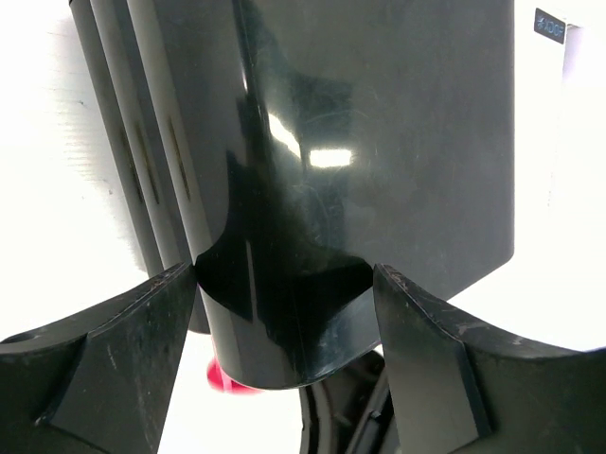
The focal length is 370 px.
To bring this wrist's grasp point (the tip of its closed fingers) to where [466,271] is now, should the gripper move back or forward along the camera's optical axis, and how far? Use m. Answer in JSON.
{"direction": "forward", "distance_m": 0.039}

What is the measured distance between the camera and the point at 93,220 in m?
0.26

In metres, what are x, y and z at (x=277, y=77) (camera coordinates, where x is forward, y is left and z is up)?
(0.115, 0.006, 0.047)

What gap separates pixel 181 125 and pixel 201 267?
0.168 feet

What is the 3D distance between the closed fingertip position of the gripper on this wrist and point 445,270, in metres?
0.08

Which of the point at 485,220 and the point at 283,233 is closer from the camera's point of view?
the point at 283,233

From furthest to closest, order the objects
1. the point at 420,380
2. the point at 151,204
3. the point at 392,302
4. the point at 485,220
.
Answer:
1. the point at 485,220
2. the point at 151,204
3. the point at 392,302
4. the point at 420,380

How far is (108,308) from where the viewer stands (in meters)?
0.10

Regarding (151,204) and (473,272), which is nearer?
(151,204)

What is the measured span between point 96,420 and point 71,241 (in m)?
0.20

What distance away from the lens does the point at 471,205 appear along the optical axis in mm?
183

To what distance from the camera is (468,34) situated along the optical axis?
0.16 metres

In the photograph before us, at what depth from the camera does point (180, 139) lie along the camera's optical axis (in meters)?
0.12

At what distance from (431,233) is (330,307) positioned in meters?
0.06

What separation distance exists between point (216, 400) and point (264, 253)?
0.26 m

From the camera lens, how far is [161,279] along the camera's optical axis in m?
0.12

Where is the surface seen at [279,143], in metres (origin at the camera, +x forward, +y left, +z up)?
(0.118, 0.005, 0.028)

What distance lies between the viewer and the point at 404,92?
0.14 meters

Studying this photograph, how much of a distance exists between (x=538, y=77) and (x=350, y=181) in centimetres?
60.5

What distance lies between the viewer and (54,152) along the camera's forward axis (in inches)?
9.27

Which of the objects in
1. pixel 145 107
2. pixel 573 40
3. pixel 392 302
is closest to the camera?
pixel 392 302

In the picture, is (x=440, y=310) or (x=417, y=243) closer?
(x=440, y=310)

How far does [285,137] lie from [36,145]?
19.5 centimetres

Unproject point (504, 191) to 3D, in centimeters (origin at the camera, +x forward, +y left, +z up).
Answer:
(19.9, -11.2, 2.1)

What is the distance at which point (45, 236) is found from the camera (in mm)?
240

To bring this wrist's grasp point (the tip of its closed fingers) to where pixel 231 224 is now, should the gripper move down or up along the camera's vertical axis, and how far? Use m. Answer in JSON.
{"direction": "up", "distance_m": 0.019}

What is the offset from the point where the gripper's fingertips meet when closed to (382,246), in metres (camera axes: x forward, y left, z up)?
(0.000, -0.040, 0.010)
